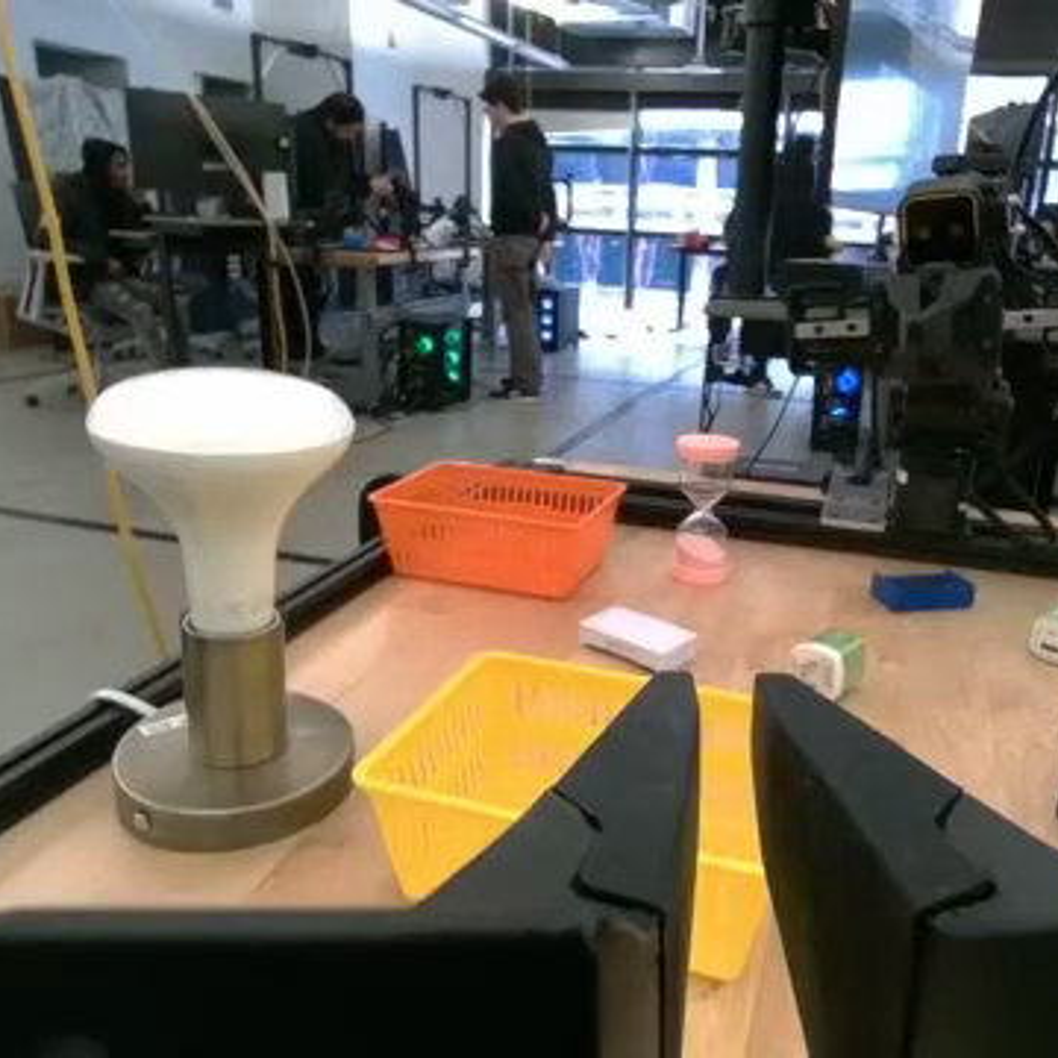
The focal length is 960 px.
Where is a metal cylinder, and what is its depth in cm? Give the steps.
Pixel: (230, 662)
Edges: (183, 692), (283, 692)
Apparent span = 283 - 183 = 100 px
True span ~ 3.8 cm
Depth = focal length * true span / apparent span = 960 * 3.8 / 100 = 36.5 cm
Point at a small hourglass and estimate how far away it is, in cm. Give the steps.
Pixel: (706, 451)
Edges: (702, 584), (708, 434)
Apparent span = sqrt((708 - 702)**2 + (584 - 434)**2) = 150 px
True span ~ 10.4 cm
Depth = focal length * true span / apparent span = 960 * 10.4 / 150 = 66.6 cm
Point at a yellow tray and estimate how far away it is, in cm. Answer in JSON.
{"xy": [471, 759], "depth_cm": 40.7}
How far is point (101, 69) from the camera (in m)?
4.086
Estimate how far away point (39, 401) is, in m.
4.418
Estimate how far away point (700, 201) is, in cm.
435.3
